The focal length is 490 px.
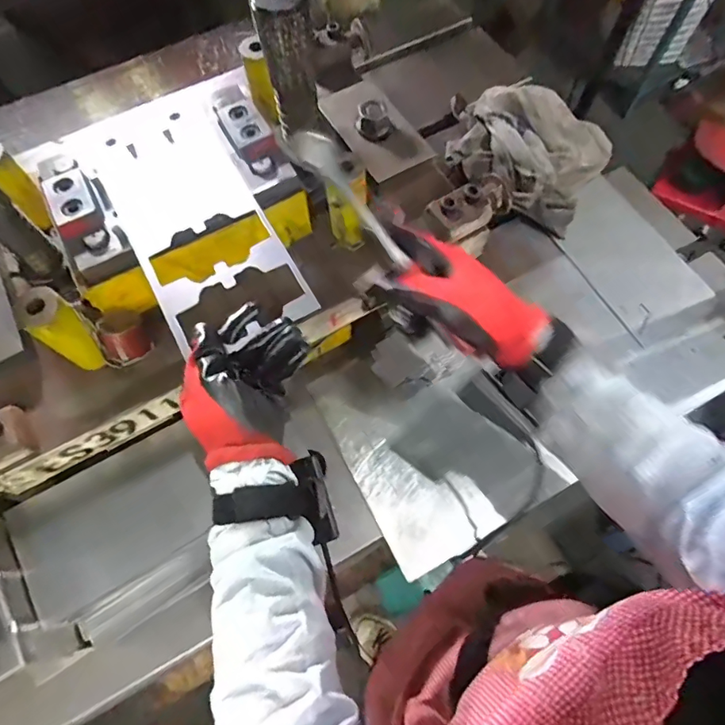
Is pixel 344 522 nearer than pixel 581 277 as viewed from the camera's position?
Yes

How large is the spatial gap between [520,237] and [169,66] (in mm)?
1011

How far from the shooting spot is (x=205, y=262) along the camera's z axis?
0.50 m

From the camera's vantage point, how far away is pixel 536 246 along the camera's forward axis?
2.274ft

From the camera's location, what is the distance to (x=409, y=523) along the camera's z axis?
55.3cm

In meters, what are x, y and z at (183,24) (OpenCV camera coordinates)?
(-0.686, -1.295, 1.868)

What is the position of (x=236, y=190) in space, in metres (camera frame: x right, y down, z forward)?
(-0.121, -0.166, 0.470)

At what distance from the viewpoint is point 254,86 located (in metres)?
0.57

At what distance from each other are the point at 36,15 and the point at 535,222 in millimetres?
2066

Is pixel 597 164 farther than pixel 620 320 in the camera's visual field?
Yes

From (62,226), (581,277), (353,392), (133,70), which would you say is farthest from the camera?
(133,70)

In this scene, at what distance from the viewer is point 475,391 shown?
39.5 centimetres

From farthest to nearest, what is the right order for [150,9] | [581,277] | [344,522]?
[150,9] > [581,277] > [344,522]

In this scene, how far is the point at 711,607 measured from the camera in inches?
9.11

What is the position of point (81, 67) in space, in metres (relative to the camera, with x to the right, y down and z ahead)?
(-1.111, -1.164, 1.924)

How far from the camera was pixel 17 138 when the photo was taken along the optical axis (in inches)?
44.23

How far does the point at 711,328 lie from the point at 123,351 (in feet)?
2.36

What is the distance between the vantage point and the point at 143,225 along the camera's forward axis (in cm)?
46.0

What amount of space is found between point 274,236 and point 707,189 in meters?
1.04

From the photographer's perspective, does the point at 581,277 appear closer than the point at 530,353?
No

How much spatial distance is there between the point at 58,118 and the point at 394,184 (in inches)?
39.68

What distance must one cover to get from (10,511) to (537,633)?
49.7 centimetres

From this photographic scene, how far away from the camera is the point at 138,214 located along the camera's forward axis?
46.5cm
